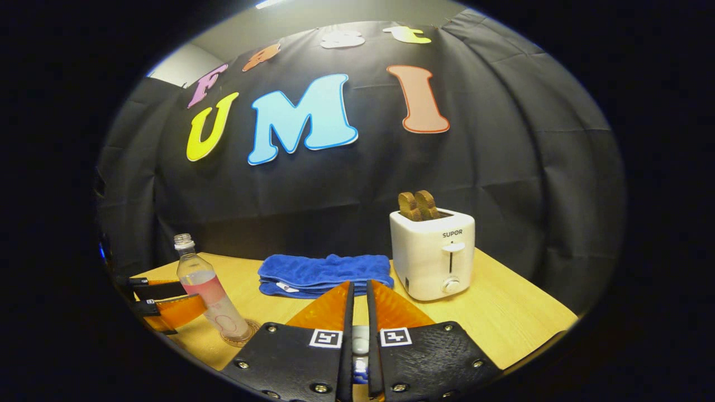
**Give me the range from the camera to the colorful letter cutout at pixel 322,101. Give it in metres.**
roughly 0.447 m

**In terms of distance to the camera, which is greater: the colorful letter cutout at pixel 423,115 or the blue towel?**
the colorful letter cutout

